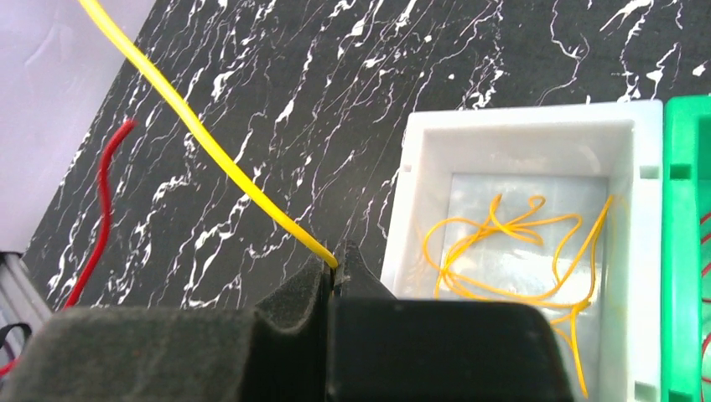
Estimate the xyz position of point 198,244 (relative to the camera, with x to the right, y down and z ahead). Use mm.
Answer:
(-167, 42, 383)

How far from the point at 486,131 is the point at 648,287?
10.2 centimetres

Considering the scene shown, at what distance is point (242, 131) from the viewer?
0.40 meters

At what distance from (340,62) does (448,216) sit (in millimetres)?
196

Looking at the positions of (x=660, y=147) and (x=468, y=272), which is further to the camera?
(x=468, y=272)

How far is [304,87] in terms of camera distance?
1.228 feet

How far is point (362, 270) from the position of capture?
0.10 meters

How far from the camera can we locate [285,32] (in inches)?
16.25

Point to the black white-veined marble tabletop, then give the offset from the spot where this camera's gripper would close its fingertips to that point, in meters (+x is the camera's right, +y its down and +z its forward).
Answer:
[335,74], offset (-0.012, -0.146, 0.210)

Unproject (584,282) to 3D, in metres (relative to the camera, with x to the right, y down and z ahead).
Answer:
(0.137, 0.047, 0.216)

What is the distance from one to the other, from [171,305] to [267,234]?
138mm

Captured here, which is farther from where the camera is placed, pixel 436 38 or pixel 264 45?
pixel 264 45

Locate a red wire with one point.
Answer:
[102, 188]

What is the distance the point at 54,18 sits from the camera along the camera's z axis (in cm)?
52.1

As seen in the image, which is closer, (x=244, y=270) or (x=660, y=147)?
(x=660, y=147)

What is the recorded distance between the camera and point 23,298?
0.53 meters

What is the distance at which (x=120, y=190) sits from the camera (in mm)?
480

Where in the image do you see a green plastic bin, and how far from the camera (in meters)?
(687, 167), 0.148 meters

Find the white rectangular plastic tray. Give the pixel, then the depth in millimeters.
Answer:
[511, 119], 188 millimeters

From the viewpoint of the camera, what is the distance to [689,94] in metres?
0.22

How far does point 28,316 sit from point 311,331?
647mm
